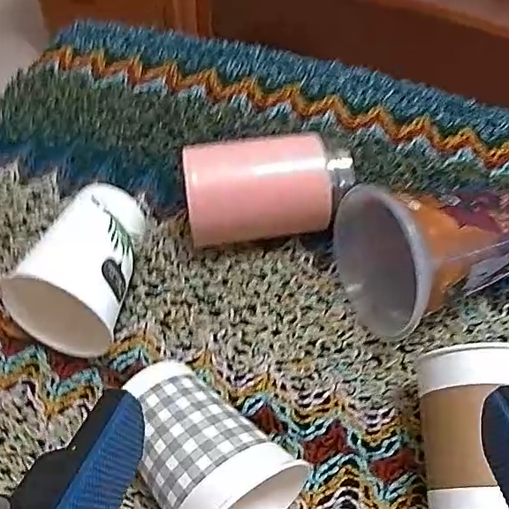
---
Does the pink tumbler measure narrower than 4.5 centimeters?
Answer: no
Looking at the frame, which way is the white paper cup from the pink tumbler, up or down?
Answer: down
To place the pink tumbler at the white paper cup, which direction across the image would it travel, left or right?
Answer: left
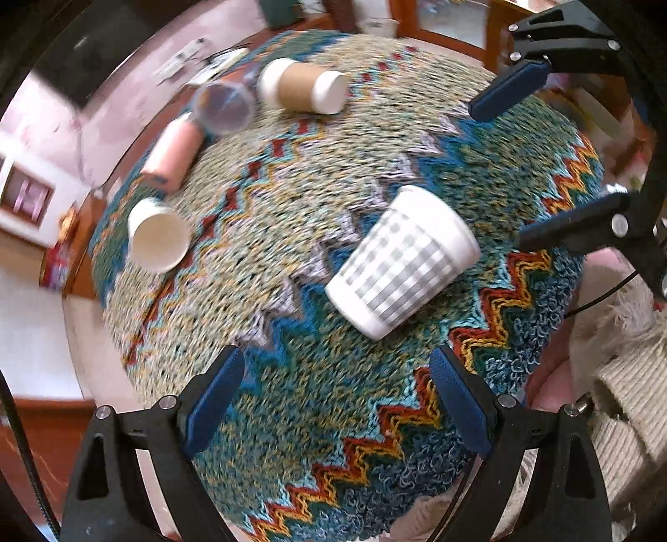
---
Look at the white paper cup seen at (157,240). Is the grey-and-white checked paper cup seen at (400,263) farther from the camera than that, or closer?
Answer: closer
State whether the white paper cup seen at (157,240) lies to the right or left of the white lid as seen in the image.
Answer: left
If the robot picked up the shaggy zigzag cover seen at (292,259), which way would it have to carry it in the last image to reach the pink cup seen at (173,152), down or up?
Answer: up
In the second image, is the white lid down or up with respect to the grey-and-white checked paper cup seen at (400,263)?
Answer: up
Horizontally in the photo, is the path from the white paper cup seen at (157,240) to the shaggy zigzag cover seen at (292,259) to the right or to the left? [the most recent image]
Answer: right
